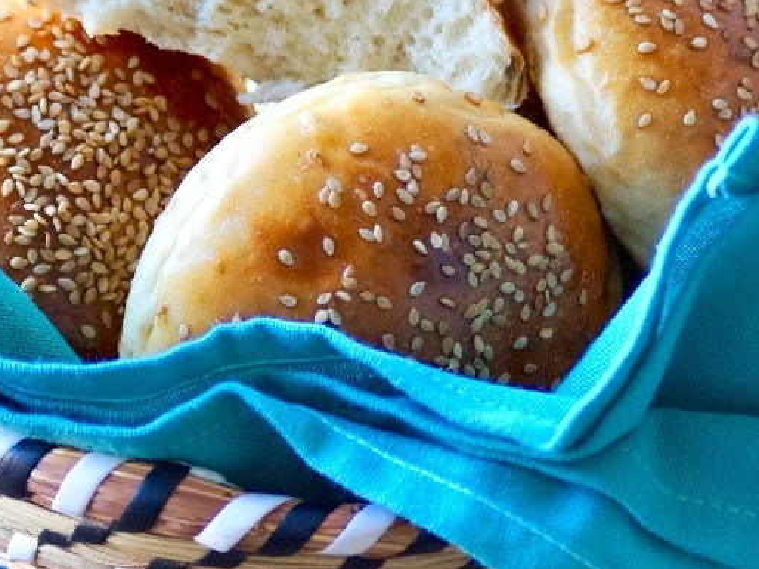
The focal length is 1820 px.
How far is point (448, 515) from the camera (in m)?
0.259
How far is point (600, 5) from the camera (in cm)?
34.2
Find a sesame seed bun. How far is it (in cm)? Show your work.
Location: (387, 234)
Endpoints: (157, 223), (607, 249)
Size in the image = √((607 - 157)² + (249 - 223)²) = 451 px
Real size ≈ 7.8 cm
Depth = focal length × real size / size in the image = 1820 × 7.8 / 451 = 31.5 cm
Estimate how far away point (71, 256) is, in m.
0.329
